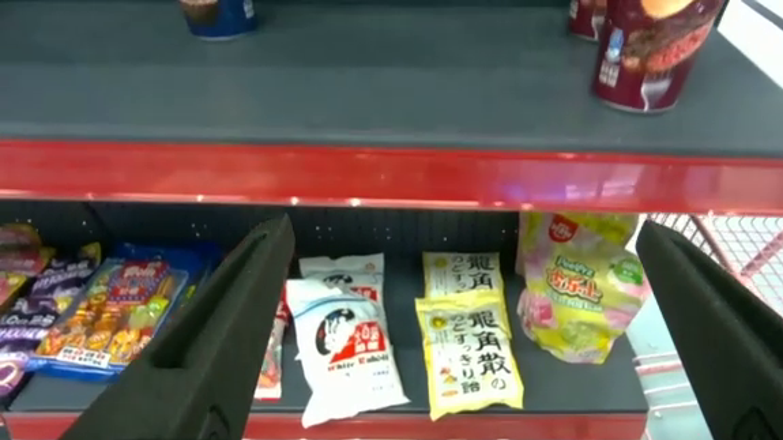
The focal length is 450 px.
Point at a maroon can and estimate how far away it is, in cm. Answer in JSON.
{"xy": [655, 29], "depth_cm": 29.5}
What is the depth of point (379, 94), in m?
0.345
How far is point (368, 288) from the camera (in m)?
0.695
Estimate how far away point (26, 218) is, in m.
0.757
